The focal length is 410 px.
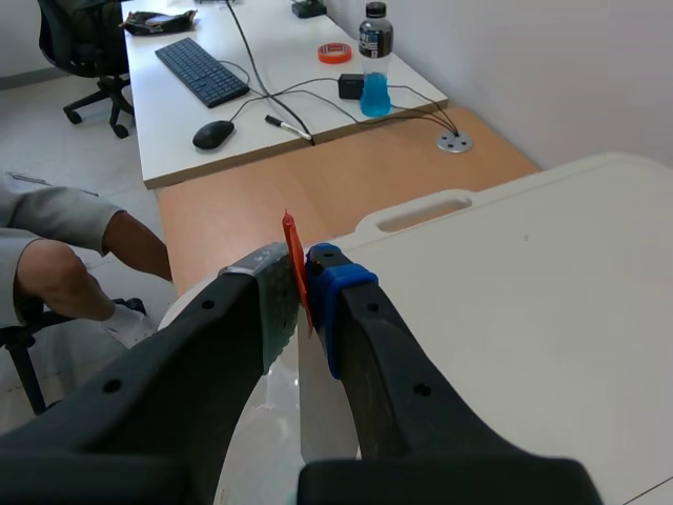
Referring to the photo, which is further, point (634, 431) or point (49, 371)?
point (49, 371)

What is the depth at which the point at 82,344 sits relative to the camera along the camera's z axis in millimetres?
1383

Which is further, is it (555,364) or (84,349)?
(84,349)

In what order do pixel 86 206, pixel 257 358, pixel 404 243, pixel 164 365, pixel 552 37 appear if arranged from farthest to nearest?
pixel 86 206, pixel 552 37, pixel 404 243, pixel 257 358, pixel 164 365

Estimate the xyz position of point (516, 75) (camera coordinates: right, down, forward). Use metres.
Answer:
(0.322, -0.324, 0.755)

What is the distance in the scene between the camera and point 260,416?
284mm

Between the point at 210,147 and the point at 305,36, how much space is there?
56.9 cm

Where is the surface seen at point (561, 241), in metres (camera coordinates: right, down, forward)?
(0.197, -0.008, 0.370)

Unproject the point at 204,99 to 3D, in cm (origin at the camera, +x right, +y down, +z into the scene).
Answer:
(-32.2, -35.0, 95.2)

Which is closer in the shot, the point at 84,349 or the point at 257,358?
the point at 257,358

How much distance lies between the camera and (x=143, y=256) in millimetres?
1119

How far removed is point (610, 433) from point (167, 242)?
647mm

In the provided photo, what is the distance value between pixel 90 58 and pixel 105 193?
686mm

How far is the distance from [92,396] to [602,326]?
1.142 feet

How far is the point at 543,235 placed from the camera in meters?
0.377

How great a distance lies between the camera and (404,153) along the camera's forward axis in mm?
819

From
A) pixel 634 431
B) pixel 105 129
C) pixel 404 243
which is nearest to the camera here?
pixel 634 431

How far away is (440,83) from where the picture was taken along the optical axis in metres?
0.983

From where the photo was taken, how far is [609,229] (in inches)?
14.82

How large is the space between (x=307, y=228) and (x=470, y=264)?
38.0 centimetres

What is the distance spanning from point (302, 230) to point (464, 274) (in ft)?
1.264

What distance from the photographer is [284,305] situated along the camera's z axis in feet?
0.393

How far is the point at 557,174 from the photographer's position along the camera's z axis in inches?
16.86
